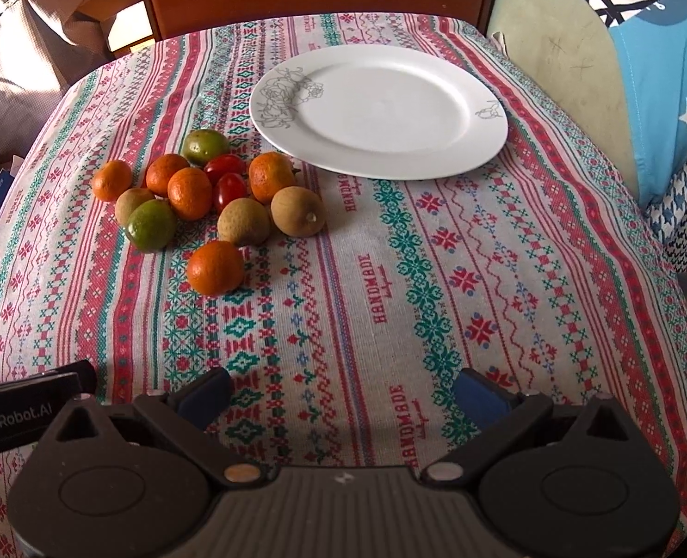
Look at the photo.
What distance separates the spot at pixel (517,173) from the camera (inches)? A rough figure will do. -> 9
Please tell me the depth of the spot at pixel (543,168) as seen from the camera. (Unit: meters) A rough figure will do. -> 0.23
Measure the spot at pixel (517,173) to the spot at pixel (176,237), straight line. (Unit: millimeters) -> 238
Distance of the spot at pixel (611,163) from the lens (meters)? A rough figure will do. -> 0.22
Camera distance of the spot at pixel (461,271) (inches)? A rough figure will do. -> 7
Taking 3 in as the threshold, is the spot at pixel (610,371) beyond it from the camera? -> yes
